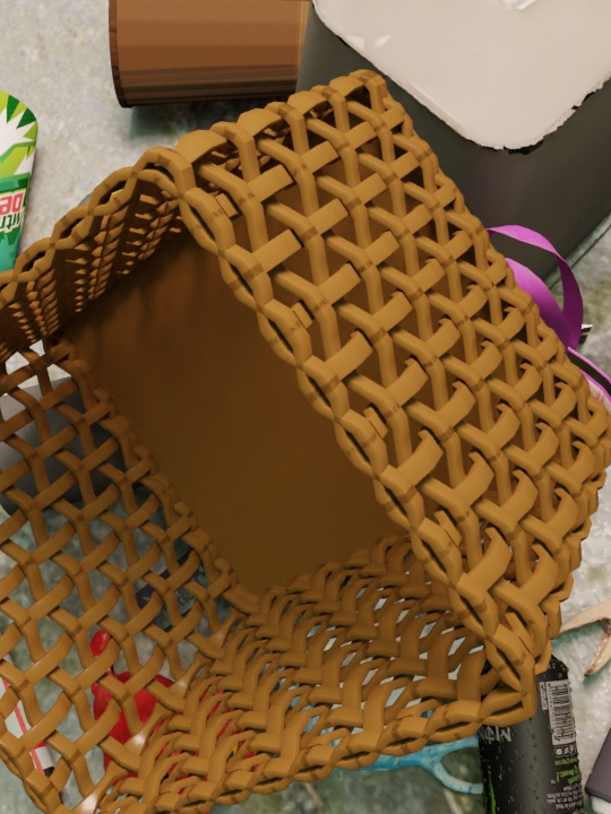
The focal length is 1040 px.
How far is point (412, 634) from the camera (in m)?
0.56
